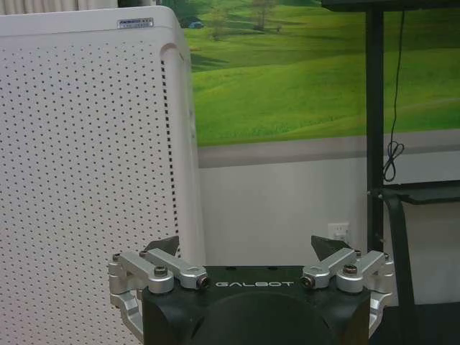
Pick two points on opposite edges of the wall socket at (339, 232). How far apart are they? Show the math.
Actual span ~ 8.1 cm
Edges: (328, 232), (348, 232)
Span in pixels = 348 - 328 = 20 px
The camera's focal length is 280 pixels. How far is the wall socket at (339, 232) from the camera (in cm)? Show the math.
Depth = focal length * actual span / span in pixels = 280 * 8.1 / 20 = 113.4 cm
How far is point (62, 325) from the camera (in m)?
0.639
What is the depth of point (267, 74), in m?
1.060
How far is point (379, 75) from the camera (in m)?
0.922
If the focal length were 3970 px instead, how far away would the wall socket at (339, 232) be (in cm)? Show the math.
Depth = focal length * actual span / span in pixels = 3970 * 8.1 / 20 = 1607.8 cm
